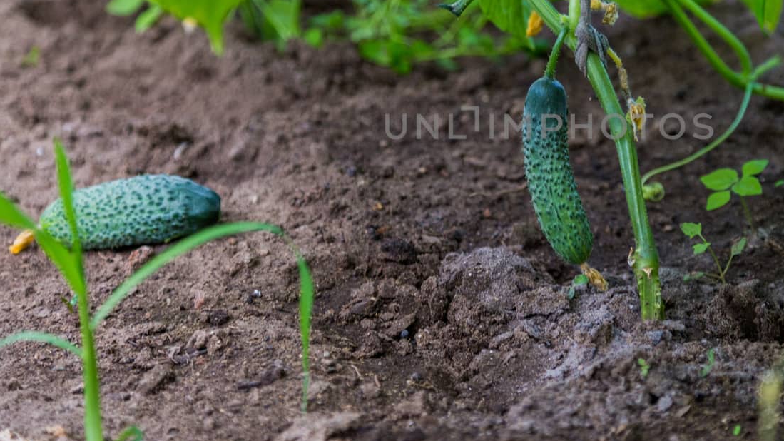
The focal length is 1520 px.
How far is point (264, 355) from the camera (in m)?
0.763
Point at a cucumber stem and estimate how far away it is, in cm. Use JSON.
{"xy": [553, 23], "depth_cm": 74.7}
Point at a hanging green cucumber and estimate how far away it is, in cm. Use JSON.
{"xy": [555, 167], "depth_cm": 77.5}
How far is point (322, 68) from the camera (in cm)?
115.1
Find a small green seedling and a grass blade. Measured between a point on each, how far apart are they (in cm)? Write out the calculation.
Small green seedling: pixel (709, 248), depth ≈ 87.0 cm
Grass blade: pixel (171, 256), depth ≈ 60.1 cm
Gap across the image ≈ 24.2 cm
Depth gap = 87.0 − 60.1 = 26.9 cm
Straight-line distance = √(gap across the image² + depth gap²) = √(24.2² + 26.9²) = 36.2 cm
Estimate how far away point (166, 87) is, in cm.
113.3
